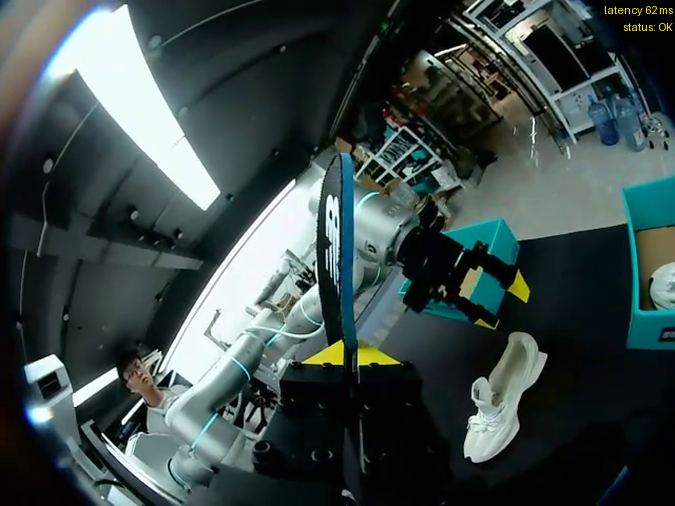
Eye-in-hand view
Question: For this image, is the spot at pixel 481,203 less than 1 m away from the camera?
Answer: no

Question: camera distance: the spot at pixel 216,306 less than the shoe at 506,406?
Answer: no

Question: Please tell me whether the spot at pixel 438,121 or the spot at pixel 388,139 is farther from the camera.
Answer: the spot at pixel 388,139

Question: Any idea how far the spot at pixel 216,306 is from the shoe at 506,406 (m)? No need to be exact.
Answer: about 5.2 m

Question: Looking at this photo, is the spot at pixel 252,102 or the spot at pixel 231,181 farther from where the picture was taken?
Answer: the spot at pixel 231,181

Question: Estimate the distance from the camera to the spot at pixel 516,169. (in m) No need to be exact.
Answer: about 2.1 m

